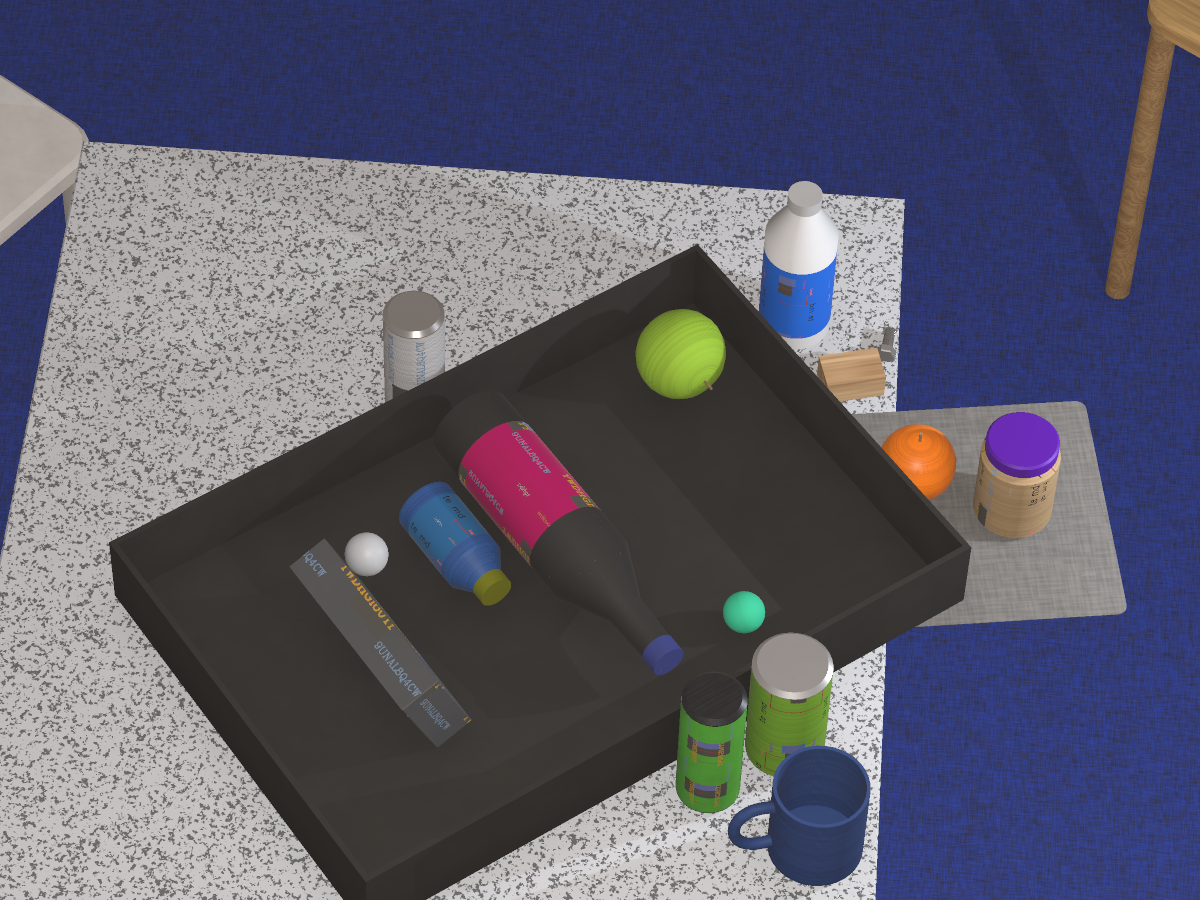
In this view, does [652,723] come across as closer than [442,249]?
Yes

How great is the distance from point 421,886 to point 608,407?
53.3cm

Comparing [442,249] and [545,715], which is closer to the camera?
[545,715]

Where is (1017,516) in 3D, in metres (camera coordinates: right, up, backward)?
(0.357, -0.057, -3.718)

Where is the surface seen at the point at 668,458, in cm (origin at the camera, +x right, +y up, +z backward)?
(6.0, -0.7, -379.1)

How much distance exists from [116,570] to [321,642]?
18.2cm

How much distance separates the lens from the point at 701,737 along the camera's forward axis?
348.1 cm

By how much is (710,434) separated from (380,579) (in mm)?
326

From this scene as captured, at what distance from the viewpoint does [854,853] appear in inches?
138.34

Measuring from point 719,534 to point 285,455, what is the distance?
379 millimetres

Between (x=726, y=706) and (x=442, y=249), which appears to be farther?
(x=442, y=249)

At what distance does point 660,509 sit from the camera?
375.6cm

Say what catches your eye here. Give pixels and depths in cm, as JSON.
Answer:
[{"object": "bottle", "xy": [799, 268], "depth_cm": 378.7}]

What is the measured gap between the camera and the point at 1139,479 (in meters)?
4.75

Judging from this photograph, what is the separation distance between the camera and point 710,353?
12.408ft

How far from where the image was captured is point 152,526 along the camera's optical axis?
3.64m

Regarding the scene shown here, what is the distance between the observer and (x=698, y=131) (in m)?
5.05

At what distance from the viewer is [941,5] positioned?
5187mm
